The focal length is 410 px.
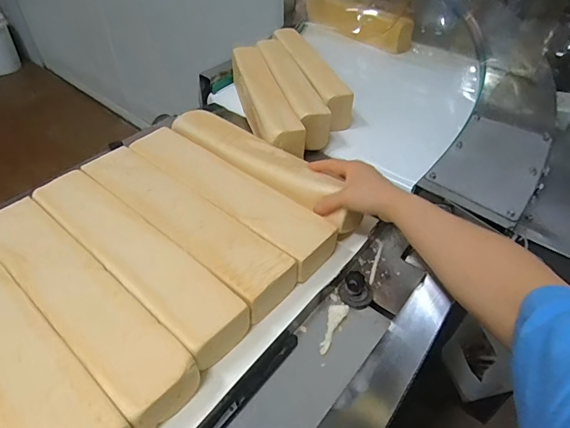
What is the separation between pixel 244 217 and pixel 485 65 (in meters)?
0.72

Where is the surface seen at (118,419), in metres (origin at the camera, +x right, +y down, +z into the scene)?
(-0.143, 0.177, 0.350)

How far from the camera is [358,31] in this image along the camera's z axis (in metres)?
1.04

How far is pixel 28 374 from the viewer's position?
0.37 metres

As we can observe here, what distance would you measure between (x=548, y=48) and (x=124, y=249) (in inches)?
36.22

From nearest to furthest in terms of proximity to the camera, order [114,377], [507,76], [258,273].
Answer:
[114,377], [258,273], [507,76]

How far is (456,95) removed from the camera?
1002 mm

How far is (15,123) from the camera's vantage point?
1.97 metres

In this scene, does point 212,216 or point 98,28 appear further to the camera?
point 98,28

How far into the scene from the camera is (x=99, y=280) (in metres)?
0.45

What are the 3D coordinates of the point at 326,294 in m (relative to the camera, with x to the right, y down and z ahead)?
(0.050, 0.098, 0.496)

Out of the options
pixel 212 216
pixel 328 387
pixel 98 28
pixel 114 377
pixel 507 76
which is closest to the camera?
pixel 114 377

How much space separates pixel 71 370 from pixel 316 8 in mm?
1142

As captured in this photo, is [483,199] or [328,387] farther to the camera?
[483,199]

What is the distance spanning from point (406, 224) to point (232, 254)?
203mm

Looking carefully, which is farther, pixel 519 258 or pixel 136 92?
pixel 136 92

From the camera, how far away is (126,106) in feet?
6.97

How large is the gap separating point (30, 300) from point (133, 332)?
0.12 meters

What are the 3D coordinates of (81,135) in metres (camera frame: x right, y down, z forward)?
(-1.084, -0.420, 2.171)

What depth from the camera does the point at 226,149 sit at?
62.1cm

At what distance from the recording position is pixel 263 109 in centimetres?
67.8

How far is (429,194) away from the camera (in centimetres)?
60.2

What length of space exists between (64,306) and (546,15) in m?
0.98
